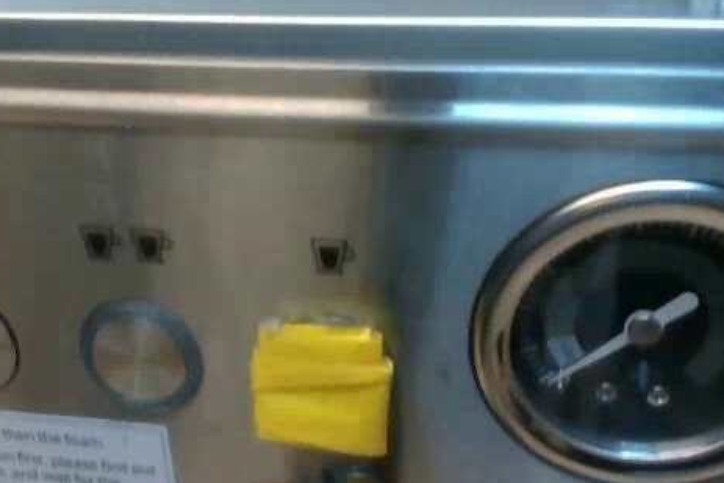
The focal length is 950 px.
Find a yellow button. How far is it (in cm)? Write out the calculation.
Location: (322, 386)
Edge pixels: (251, 386), (391, 393)
Span in the image = √((391 − 251)² + (393 − 386)²) = 140 px
True span ≈ 2.1 cm
Distance = focal length × true span ÷ span in the image = 950 × 2.1 ÷ 140 = 14.2 cm
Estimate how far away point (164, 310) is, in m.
0.14
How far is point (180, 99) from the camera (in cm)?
12.7
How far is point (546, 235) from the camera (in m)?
0.12
